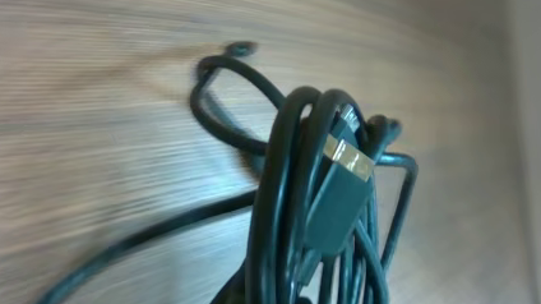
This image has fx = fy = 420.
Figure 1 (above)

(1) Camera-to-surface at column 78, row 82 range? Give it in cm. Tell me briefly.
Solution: 20.7 cm.
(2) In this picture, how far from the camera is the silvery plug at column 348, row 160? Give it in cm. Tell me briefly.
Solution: Depth: 11.5 cm.
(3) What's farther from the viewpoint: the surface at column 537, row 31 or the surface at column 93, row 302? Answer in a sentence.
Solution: The farther one is the surface at column 537, row 31.
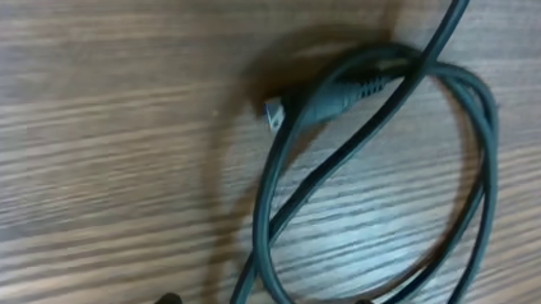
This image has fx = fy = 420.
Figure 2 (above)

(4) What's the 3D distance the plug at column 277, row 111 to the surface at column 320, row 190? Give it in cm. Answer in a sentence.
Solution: I get 4.1 cm.
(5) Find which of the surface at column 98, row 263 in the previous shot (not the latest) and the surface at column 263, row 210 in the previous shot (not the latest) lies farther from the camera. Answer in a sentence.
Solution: I think the surface at column 98, row 263 in the previous shot (not the latest).
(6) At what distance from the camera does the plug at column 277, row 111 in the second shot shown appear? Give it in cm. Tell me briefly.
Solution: Looks like 14.2 cm.
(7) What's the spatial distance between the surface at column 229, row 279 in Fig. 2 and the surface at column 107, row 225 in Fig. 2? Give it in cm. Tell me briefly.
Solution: Approximately 5.2 cm.
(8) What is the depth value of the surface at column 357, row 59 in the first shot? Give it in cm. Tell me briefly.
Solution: Roughly 39.1 cm from the viewpoint.
